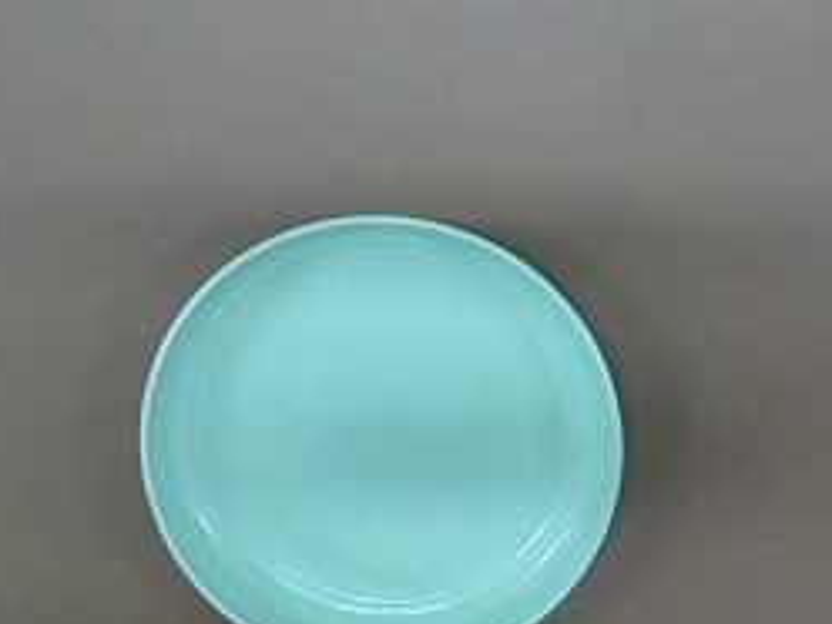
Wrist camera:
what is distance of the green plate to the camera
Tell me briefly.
Roughly 54.9 cm.
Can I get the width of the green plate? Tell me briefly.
I'd put it at 19.7 cm.
